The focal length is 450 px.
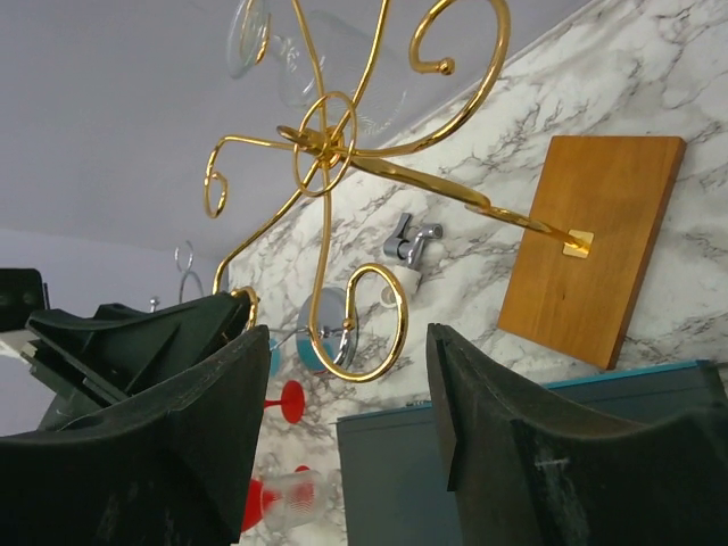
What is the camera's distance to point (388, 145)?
0.70 metres

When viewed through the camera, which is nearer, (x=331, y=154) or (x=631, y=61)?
(x=331, y=154)

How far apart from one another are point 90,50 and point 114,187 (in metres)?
0.31

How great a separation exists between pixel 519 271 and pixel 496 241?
0.06 metres

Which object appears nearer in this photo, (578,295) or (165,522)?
(165,522)

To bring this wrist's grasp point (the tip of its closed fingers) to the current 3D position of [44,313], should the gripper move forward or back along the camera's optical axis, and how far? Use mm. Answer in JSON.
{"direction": "forward", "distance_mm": 118}

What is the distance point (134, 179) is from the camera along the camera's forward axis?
2.454 feet

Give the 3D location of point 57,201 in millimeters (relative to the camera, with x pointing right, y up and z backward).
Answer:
(-552, 132, -784)

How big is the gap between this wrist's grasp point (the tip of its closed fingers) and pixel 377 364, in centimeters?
50.9

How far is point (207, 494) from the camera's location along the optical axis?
0.297ft

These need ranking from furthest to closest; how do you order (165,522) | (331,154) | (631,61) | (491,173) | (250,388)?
1. (491,173)
2. (631,61)
3. (331,154)
4. (250,388)
5. (165,522)

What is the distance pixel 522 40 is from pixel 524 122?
10.1 centimetres

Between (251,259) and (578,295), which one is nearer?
(578,295)

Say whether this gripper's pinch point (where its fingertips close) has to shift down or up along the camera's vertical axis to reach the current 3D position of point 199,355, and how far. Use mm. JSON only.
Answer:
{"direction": "down", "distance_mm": 27}

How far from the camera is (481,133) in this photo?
22.13 inches

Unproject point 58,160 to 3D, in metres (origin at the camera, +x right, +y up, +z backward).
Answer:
(-0.475, 0.177, -0.677)

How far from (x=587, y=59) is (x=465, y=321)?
0.32 metres

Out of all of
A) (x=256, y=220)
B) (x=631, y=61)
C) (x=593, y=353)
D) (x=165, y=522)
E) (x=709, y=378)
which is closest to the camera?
(x=165, y=522)

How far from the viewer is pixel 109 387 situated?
251 millimetres

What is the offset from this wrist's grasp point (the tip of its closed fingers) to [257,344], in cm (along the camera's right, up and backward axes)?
(-2.6, 0.0, 1.9)

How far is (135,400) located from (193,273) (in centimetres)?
104.7

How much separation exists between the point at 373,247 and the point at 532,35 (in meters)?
0.35

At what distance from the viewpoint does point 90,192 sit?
0.77 meters

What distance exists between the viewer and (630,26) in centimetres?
44.2

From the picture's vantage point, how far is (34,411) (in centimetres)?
79.1

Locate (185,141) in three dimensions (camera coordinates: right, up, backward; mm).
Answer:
(-275, 204, -670)

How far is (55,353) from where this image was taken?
0.27 metres
